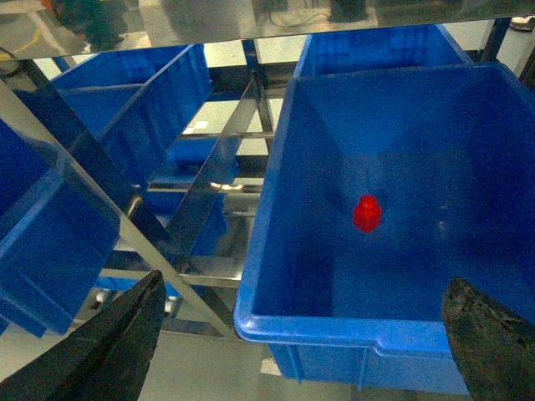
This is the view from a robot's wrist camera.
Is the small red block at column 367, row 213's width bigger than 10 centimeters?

No.

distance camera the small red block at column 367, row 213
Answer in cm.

51.4

